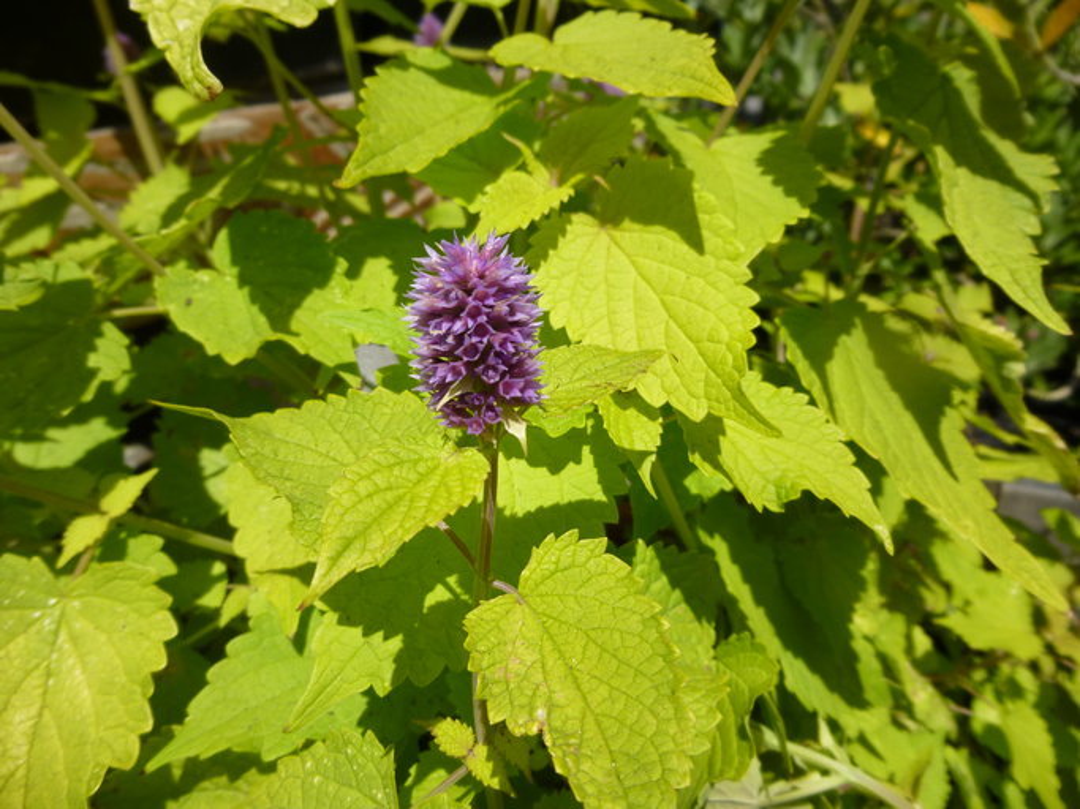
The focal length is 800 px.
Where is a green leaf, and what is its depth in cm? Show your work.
Pixel: (905, 424)
Opposite edges: (804, 307), (1057, 607)
Span in pixels = √((1057 - 804)² + (607 - 307)²) = 392 px
True span ≈ 7.5 cm
Depth = focal length × true span / span in pixels = 800 × 7.5 / 392 = 15.3 cm
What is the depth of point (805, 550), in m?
0.17
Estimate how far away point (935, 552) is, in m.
0.19
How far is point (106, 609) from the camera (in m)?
0.13
